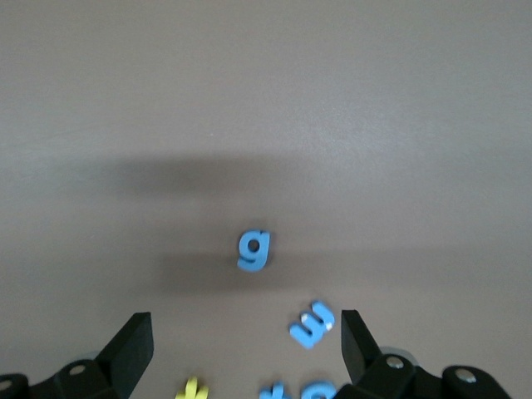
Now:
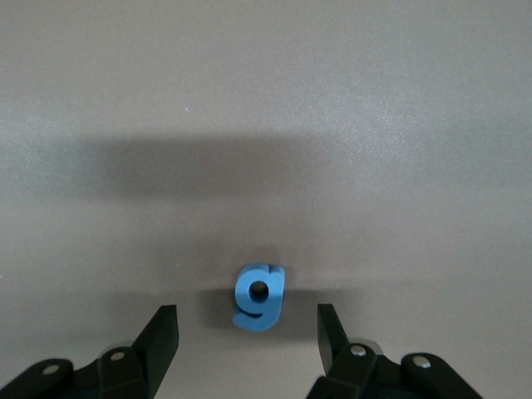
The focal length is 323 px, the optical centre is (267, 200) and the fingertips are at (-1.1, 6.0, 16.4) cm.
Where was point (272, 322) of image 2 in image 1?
[261, 265]
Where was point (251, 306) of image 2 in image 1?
[248, 255]
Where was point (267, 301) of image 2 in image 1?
[258, 251]
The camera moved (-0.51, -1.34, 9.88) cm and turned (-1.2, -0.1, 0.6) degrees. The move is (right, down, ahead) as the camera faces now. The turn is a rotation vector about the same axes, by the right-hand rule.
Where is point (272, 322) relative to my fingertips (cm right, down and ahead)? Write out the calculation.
Same point in image 1: (261, 265)
Lens distortion: small
Without the rotation = (261, 265) rotated by (1.2, 0.1, -0.6) degrees = (262, 258)
Parallax in y = 258 - 322 = -64 px
Pixels from centre = 258 - 200 = 58 px
Depth = (focal length × move down - pixels from centre × move ahead) / parallax = (323 × (-1.34) - 58 × 9.88) / (-64) = (-432.82 - 573.04) / (-64) = -1005.86 / (-64) = 15.7 cm
Right of the camera = (x - centre x) × depth / focal length = (272 - 267) × 15.7 / 323 = 0.2 cm
Down from the camera = (y - centre y) × depth / focal length = (322 - 200) × 15.7 / 323 = 5.9 cm
From the fingertips = (right, down, depth) - fingertips = (0.2, 5.9, 15.7) - (-1.1, 6.0, 16.4) = (1.3, -0.1, -0.7) cm
Would closing now pinch that exact spot? yes
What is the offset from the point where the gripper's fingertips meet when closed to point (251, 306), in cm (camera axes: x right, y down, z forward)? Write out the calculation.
Same point in image 1: (248, 255)
Lens distortion: small
Without the rotation = (248, 255) rotated by (1.2, 0.1, -0.6) degrees = (249, 248)
Parallax in y = 248 - 306 = -58 px
Pixels from centre = 248 - 200 = 48 px
Depth = (focal length × move down - pixels from centre × move ahead) / parallax = (323 × (-1.34) - 48 × 9.88) / (-58) = (-432.82 - 474.24) / (-58) = -907.06 / (-58) = 15.6 cm
Right of the camera = (x - centre x) × depth / focal length = (251 - 267) × 15.6 / 323 = -0.8 cm
Down from the camera = (y - centre y) × depth / focal length = (306 - 200) × 15.6 / 323 = 5.1 cm
From the fingertips = (right, down, depth) - fingertips = (-0.8, 5.1, 15.6) - (-1.1, 6.0, 16.4) = (0.3, -0.9, -0.8) cm
Would closing now pinch that exact spot? yes
